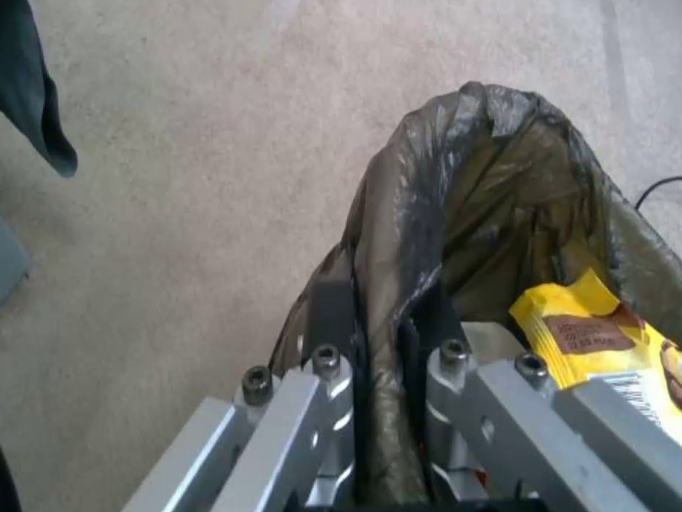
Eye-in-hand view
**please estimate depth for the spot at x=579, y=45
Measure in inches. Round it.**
36 inches

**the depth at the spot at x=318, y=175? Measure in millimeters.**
549 millimeters

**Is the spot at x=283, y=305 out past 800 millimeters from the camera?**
no

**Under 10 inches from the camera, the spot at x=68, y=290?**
no

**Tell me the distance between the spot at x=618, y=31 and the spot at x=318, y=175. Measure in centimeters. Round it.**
102 centimeters

